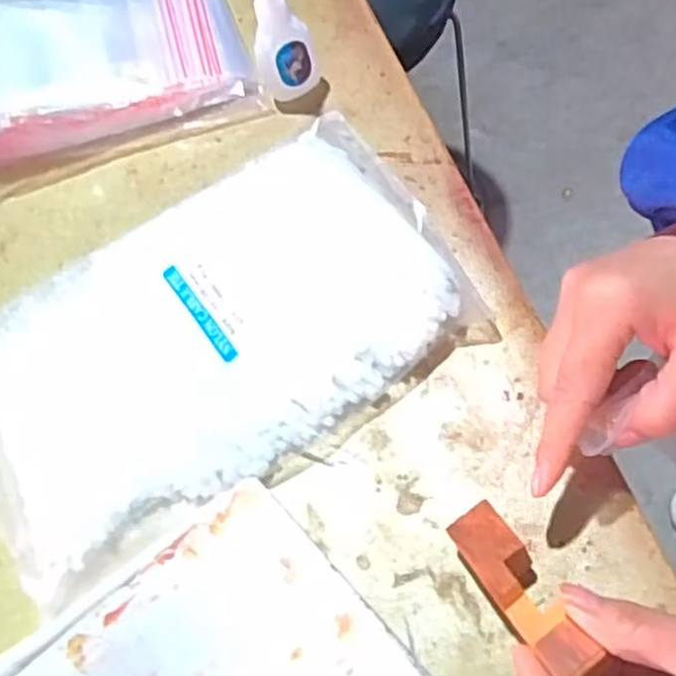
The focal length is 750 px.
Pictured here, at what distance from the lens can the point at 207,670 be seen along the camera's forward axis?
0.294m

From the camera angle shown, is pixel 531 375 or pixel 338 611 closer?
pixel 338 611

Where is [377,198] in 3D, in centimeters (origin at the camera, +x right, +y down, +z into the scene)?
(2.2, -7.3, 39.6)

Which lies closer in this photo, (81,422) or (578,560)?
(578,560)

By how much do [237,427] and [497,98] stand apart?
116.5 cm

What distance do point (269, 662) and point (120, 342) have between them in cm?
17.4

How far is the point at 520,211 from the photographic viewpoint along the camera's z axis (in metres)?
1.228

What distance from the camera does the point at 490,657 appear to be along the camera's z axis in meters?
0.295

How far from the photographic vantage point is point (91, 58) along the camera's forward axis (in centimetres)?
45.3

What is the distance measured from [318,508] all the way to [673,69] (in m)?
1.292

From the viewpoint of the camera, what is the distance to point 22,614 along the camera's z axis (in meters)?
0.340

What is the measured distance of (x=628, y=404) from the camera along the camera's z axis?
0.281 metres

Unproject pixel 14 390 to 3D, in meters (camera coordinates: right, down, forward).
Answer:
(-0.153, 0.026, 0.394)

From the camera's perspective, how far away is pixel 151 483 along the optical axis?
13.75 inches

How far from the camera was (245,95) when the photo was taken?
460 millimetres

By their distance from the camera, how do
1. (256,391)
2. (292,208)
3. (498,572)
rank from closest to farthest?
(498,572), (256,391), (292,208)

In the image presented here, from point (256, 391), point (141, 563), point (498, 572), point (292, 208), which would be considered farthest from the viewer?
point (292, 208)

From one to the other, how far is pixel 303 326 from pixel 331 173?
96mm

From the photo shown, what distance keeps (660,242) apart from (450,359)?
0.379ft

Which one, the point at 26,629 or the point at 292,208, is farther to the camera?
the point at 292,208

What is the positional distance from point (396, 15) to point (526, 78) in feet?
2.030

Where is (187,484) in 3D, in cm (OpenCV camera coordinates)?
(-6.4, 6.4, 34.5)

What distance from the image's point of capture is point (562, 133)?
128.8 cm
